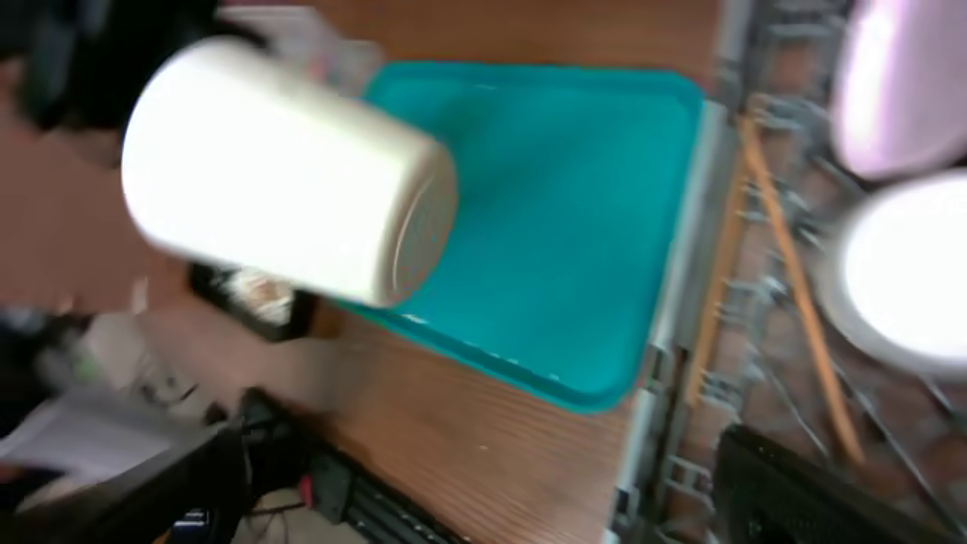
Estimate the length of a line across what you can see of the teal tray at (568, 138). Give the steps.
True size ≈ 31.2 cm
Edges: (516, 386), (537, 66)
Apparent size = √((537 − 516)² + (386 − 66)²) = 321 px
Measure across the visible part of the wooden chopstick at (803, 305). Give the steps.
True size ≈ 24.3 cm
Edges: (742, 119), (854, 460)
Apparent size = √((854 − 742)² + (460 − 119)²) = 359 px
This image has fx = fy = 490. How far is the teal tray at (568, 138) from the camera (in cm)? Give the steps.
Distance = focal length × true size / apparent size = 490 × 31.2 / 321 = 47.6 cm
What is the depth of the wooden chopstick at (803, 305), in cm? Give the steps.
Distance = focal length × true size / apparent size = 490 × 24.3 / 359 = 33.2 cm
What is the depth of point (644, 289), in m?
0.416
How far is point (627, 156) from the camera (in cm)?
43.7
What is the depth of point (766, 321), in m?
0.356
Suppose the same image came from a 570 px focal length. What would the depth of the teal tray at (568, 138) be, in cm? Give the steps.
Distance = focal length × true size / apparent size = 570 × 31.2 / 321 = 55.4 cm
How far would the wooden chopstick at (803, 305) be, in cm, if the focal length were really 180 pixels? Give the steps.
Distance = focal length × true size / apparent size = 180 × 24.3 / 359 = 12.2 cm
